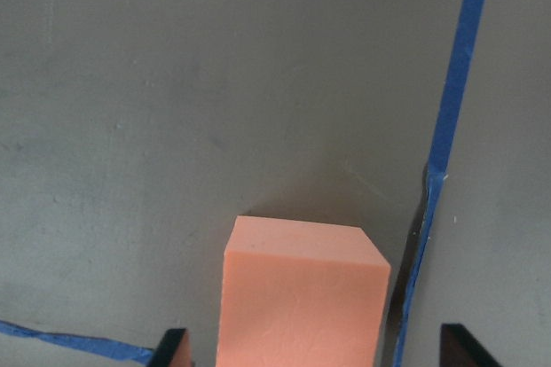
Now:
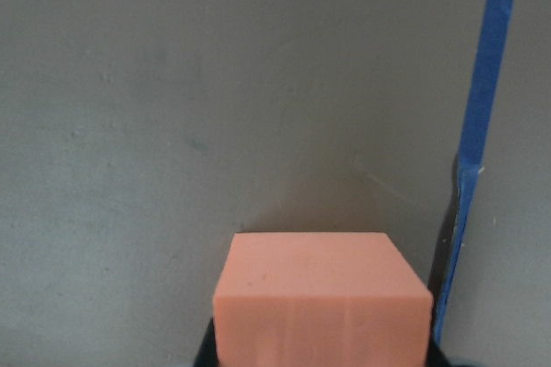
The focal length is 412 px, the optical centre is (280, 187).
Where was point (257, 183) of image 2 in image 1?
[265, 177]
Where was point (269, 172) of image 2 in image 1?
[275, 168]
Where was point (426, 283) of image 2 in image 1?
[398, 268]
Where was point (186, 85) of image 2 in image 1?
[213, 93]
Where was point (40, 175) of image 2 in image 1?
[84, 160]
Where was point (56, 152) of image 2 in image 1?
[100, 140]
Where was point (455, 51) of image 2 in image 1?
[428, 82]
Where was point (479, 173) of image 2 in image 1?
[444, 179]
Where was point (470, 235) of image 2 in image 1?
[435, 230]
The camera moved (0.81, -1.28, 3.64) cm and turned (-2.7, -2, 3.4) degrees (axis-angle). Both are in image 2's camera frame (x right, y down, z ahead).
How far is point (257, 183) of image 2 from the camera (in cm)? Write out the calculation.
In image 1: (265, 177)
Lens distortion: small
Corrected for the turn = (265, 177) rotated by (2.7, 2, -3.4) degrees = (278, 158)
Disparity in y = 158 − 183 = -25 px
Pixels from centre = 158 − 187 = -29 px
Depth = (focal length × move down − pixels from centre × move ahead) ÷ disparity = (412 × (-1.28) − (-29) × 3.64) ÷ (-25) = (-527.36 − (-105.56)) ÷ (-25) = -421.8 ÷ (-25) = 16.9 cm
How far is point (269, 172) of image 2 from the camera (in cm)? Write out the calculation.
In image 1: (275, 168)
Lens distortion: small
Corrected for the turn = (275, 168) rotated by (2.7, 2, -3.4) degrees = (288, 148)
Disparity in y = 148 − 172 = -24 px
Pixels from centre = 148 − 187 = -39 px
Depth = (focal length × move down − pixels from centre × move ahead) ÷ disparity = (412 × (-1.28) − (-39) × 3.64) ÷ (-24) = (-527.36 − (-141.96)) ÷ (-24) = -385.4 ÷ (-24) = 16.1 cm
